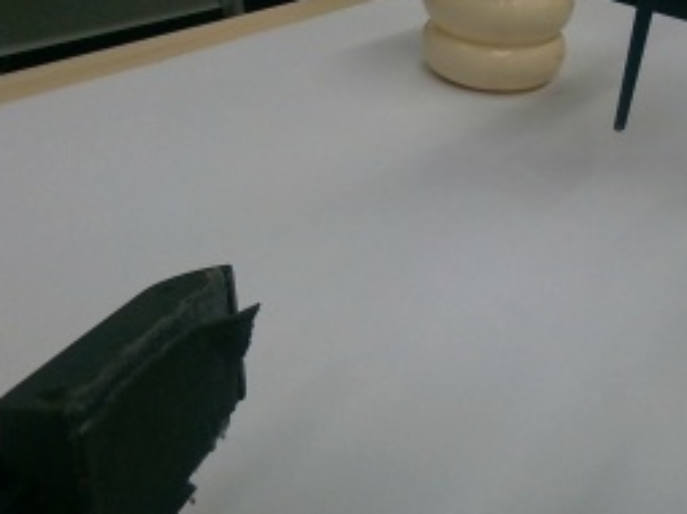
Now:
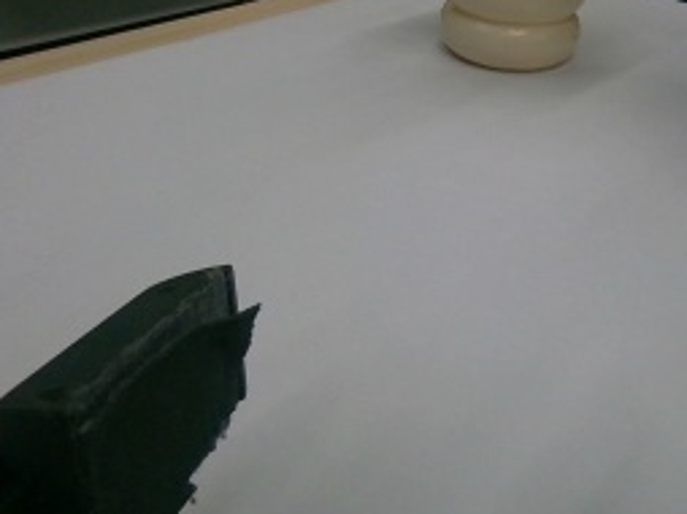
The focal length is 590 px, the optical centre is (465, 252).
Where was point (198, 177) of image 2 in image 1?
[171, 212]
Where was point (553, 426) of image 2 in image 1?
[547, 483]
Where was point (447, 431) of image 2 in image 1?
[436, 493]
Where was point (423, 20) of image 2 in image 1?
[405, 38]
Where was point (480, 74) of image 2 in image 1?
[464, 95]
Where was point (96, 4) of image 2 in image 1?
[71, 14]
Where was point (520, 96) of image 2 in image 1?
[506, 118]
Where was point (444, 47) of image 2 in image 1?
[427, 68]
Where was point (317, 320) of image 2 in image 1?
[297, 370]
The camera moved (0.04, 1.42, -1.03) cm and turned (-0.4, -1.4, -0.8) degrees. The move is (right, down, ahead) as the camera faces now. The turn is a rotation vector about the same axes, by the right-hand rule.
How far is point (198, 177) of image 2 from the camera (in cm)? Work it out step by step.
In image 1: (171, 212)
Lens distortion: small
With the camera's turn undone = (171, 212) rotated by (0.4, 1.4, 0.8) degrees = (189, 204)
Parallax in y = 204 - 177 = 27 px
Pixels from centre = 204 - 252 = -48 px
Depth = (focal length * move down - pixels from centre * move ahead) / parallax = (590 * 1.42 - (-48) * (-1.03)) / 27 = (837.8 - 49.44) / 27 = 788.36 / 27 = 29.2 cm
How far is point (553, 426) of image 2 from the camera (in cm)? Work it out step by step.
In image 1: (547, 483)
Lens distortion: small
With the camera's turn undone = (547, 483) rotated by (0.4, 1.4, 0.8) degrees = (558, 480)
Parallax in y = 480 - 426 = 54 px
Pixels from centre = 480 - 252 = 228 px
Depth = (focal length * move down - pixels from centre * move ahead) / parallax = (590 * 1.42 - 228 * (-1.03)) / 54 = (837.8 - (-234.84)) / 54 = 1072.64 / 54 = 19.9 cm
